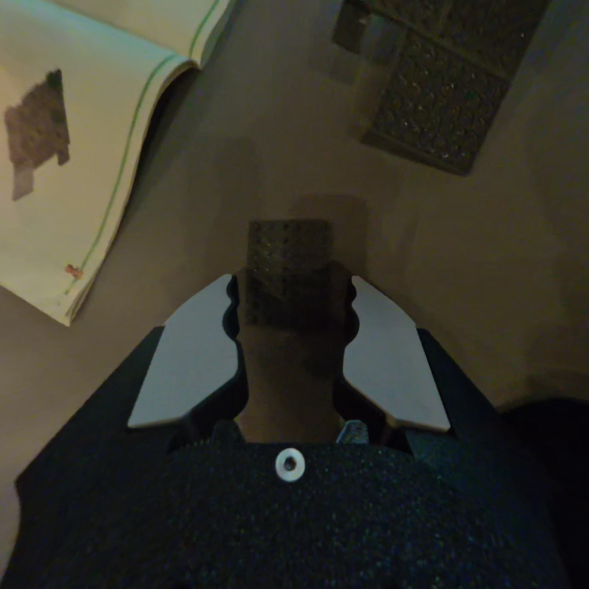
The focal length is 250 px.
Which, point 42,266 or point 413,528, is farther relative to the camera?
point 42,266

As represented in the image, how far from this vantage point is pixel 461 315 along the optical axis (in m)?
0.141

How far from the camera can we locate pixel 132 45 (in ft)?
0.505

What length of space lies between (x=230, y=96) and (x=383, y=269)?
0.150 m

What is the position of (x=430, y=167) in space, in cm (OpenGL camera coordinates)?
(8.1, 7.5, -14.7)

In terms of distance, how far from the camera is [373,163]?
5.93 inches

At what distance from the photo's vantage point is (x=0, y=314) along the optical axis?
170 millimetres

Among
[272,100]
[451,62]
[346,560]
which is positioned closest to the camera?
[346,560]

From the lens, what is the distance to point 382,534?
41mm

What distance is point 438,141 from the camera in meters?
0.141

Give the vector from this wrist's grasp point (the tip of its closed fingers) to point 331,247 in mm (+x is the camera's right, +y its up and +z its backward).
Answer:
(24, 19, -7)

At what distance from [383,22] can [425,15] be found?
4.9 cm

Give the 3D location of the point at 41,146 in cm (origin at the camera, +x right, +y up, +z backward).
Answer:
(-16.8, 9.9, -16.4)

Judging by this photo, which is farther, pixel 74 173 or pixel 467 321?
pixel 74 173

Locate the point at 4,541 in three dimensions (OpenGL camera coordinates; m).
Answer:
(-0.187, -0.159, -0.160)

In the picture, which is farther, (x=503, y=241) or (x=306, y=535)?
(x=503, y=241)

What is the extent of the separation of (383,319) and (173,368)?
2.92 inches

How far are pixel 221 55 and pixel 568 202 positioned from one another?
0.230 m

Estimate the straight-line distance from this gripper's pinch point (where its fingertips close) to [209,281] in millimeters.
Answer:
55

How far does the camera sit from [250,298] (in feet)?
0.502

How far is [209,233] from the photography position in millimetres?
159

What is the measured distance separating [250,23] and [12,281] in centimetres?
23.6

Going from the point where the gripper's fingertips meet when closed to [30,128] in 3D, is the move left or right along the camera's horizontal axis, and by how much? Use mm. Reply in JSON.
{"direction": "left", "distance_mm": 174}

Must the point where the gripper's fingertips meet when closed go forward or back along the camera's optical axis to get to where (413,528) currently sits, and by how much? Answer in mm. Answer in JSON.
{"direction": "back", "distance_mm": 102}

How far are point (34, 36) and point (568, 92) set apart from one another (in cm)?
32.2

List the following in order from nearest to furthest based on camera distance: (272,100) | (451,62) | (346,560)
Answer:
(346,560), (451,62), (272,100)

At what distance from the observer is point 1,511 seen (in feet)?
0.528
